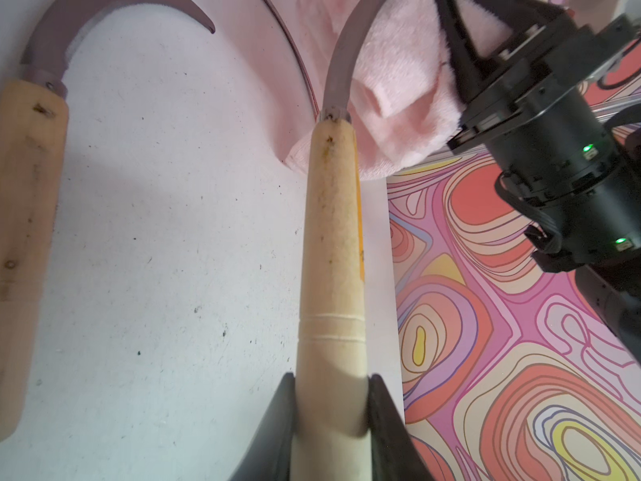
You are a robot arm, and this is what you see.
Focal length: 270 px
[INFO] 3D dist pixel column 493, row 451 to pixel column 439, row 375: 16.9 centimetres.
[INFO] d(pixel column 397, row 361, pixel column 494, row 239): 39.3 centimetres.
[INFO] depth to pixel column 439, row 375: 68.3 centimetres.
